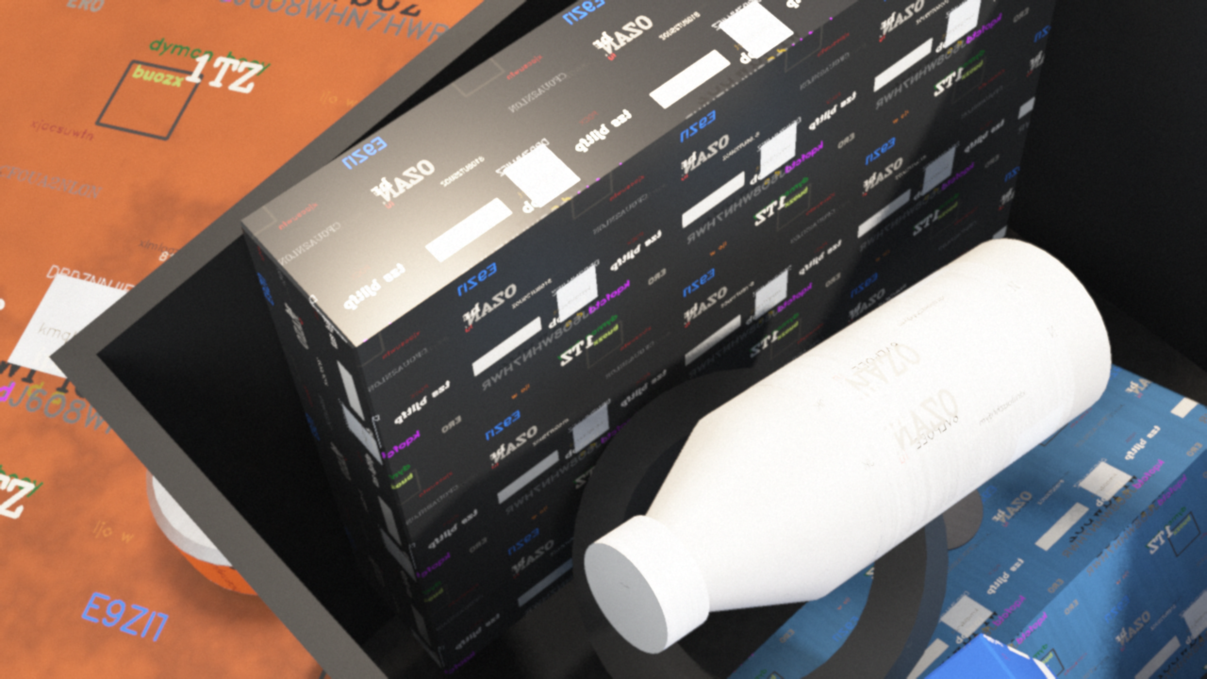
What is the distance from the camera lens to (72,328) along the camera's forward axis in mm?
791

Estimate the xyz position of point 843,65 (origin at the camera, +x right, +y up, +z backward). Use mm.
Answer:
(63, 72, -519)

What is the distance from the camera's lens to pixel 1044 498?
0.583m

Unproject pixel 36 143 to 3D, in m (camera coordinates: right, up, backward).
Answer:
(-0.244, 0.084, -0.844)

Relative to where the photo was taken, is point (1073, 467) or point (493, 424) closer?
point (493, 424)

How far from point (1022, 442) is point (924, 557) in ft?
0.148

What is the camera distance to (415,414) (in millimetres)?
491

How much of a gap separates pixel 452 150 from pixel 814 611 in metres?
0.198

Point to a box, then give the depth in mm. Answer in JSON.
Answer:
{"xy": [617, 256], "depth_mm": 506}

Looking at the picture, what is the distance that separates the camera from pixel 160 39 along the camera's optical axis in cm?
86.1

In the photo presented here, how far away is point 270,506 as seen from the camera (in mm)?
602

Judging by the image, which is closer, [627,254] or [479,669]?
[627,254]

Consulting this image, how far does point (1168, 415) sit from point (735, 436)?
0.577 feet

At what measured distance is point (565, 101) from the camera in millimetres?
487

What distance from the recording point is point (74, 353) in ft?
1.670

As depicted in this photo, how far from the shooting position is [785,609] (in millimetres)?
668

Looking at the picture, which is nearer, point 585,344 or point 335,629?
point 335,629

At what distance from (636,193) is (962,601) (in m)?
0.167
